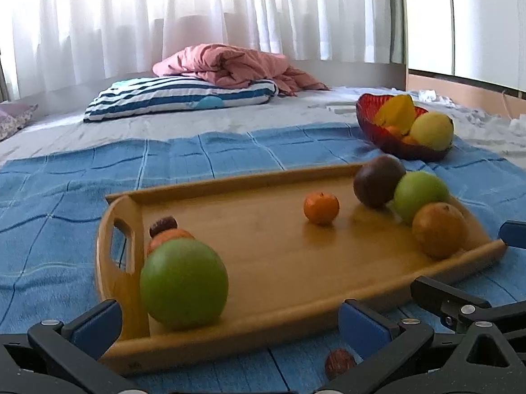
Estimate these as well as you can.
> If I'm looking through this camera, how far away is the green apple? Answer in cm.
19.3 centimeters
> closer to camera: the red bowl or the small tangerine?
The small tangerine
> Give me the width of the small tangerine, please. Answer in cm.
3.7 centimeters
> Need the farther of the small brown fruit near <340, 364> and the wooden tray from the camera.
The wooden tray
> please estimate depth for the dark brown fruit near <379, 181>
Answer in cm.
34.1 centimeters
> Compute the depth of the cloth in camera coordinates. Answer in cm.
37.0 centimeters
